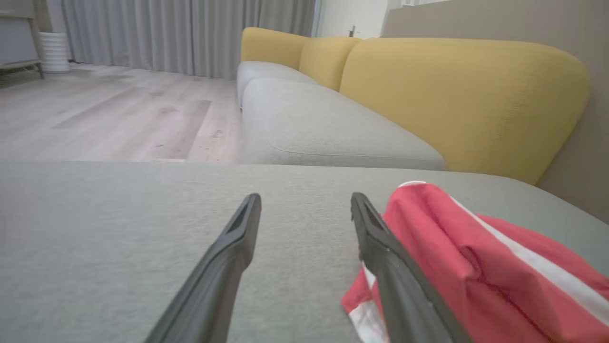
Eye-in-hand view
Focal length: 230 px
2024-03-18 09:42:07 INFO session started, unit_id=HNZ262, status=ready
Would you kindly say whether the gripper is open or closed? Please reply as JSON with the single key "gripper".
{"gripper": "open"}
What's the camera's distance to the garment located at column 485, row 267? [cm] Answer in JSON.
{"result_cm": 12.8}
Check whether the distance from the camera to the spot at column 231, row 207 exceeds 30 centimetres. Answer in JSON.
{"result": false}
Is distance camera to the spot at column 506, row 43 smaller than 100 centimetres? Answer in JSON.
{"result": true}
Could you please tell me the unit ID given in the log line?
HNZ262
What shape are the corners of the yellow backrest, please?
Rounded
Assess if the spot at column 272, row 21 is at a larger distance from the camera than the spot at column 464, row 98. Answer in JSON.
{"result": true}
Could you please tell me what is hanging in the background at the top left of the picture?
Grey curtains
